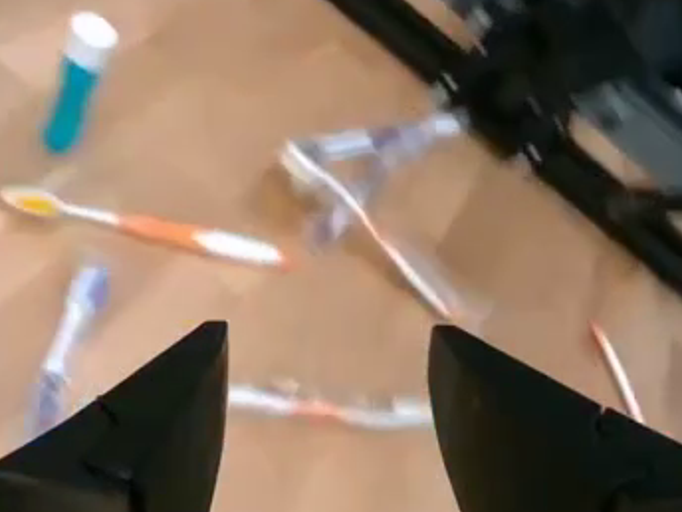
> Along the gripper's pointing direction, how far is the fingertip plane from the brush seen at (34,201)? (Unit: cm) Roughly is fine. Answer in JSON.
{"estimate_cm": 26}
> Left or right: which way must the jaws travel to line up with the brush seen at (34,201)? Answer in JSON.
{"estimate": "left"}
